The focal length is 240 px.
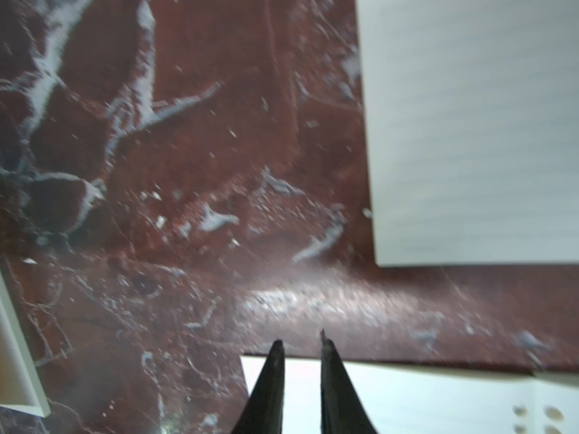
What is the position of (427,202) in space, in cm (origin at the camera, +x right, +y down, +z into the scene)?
(6.0, -0.6, 10.3)

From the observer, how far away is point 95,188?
6.55 inches

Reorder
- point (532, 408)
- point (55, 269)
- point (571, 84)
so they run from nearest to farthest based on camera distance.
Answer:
point (571, 84), point (532, 408), point (55, 269)

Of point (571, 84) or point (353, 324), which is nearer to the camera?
point (571, 84)

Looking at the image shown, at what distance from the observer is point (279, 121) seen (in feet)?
0.387

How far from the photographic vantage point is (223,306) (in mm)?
154

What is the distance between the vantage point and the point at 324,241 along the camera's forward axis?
0.124 metres

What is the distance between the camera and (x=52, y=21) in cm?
14.8

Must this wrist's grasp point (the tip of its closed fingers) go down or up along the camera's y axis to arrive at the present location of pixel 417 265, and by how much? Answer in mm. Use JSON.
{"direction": "up", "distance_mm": 28}

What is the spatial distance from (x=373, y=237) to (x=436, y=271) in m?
0.031

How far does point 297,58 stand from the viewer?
109 millimetres

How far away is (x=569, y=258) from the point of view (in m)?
0.091

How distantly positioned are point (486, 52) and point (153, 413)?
29.3cm

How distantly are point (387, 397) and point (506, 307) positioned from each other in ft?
0.243

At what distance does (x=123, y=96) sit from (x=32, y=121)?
0.270ft

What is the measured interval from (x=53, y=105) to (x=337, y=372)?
21.7cm

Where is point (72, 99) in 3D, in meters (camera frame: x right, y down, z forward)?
(-0.133, -0.067, 0.156)

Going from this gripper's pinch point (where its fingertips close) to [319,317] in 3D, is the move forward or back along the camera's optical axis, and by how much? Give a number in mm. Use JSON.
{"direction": "forward", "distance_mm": 38}

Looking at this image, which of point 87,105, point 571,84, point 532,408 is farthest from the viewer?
point 87,105

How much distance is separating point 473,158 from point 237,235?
4.62 inches

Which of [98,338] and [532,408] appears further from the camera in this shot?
[98,338]

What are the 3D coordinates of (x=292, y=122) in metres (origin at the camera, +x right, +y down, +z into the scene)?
(0.002, -0.042, 0.116)

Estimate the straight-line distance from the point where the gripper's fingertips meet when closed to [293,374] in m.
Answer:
0.064

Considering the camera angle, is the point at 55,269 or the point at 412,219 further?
the point at 55,269

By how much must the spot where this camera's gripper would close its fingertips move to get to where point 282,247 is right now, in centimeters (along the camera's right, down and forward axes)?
(-0.9, -3.4, 3.6)

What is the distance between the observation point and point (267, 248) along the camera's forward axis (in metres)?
0.135

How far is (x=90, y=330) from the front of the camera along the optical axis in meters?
0.202
